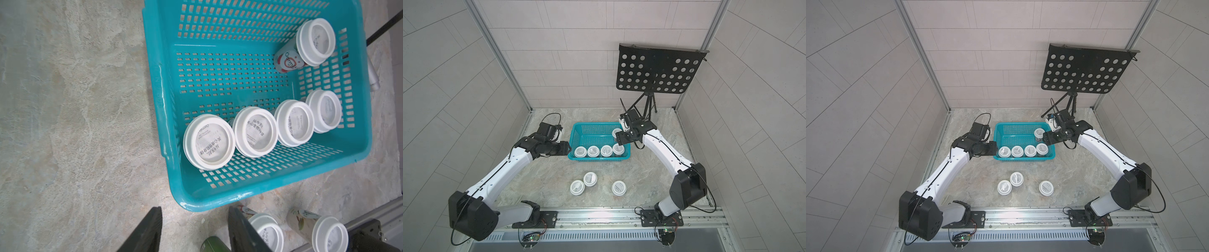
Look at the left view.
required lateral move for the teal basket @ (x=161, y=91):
Left.
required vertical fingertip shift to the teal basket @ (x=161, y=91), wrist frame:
Up by 5.8 cm.
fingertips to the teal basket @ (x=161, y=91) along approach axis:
7.9 cm.
